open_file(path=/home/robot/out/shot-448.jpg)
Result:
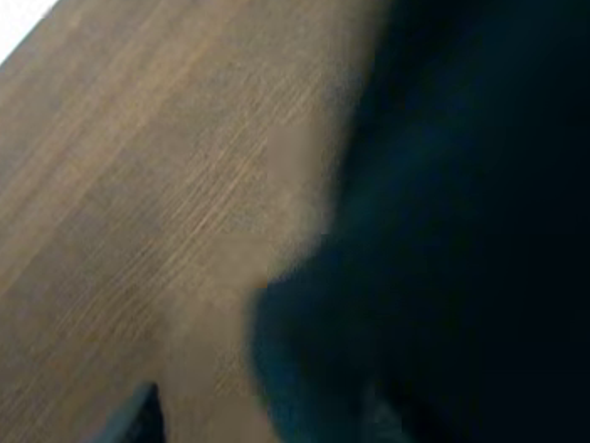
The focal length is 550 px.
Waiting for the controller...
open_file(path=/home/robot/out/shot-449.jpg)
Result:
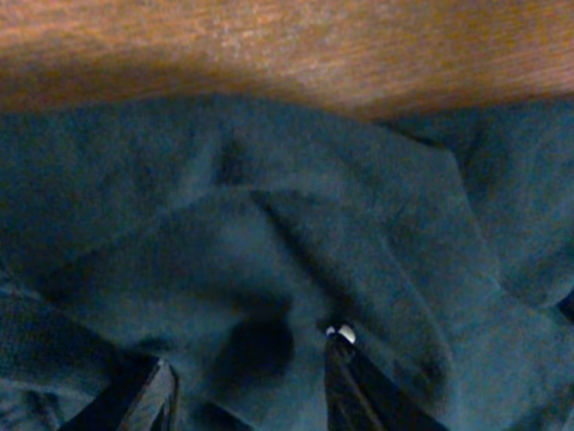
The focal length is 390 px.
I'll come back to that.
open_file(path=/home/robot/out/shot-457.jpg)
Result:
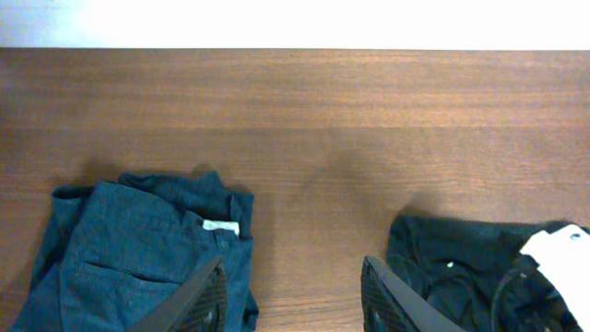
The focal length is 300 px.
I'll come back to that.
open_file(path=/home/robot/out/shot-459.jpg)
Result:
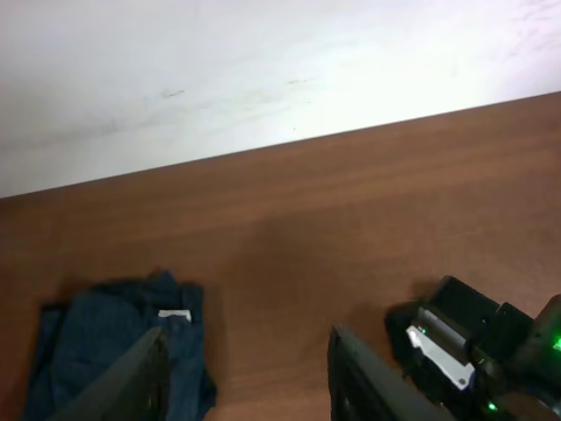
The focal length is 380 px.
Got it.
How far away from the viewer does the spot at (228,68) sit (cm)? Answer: 55.2
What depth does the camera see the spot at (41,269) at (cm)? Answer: 63.2
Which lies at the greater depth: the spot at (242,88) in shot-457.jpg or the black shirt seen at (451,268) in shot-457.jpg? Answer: spot at (242,88) in shot-457.jpg
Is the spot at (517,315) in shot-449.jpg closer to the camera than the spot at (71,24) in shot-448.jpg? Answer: yes
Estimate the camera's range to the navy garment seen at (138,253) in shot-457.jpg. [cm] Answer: 35.9
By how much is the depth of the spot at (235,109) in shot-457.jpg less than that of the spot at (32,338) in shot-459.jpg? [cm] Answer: 10.9
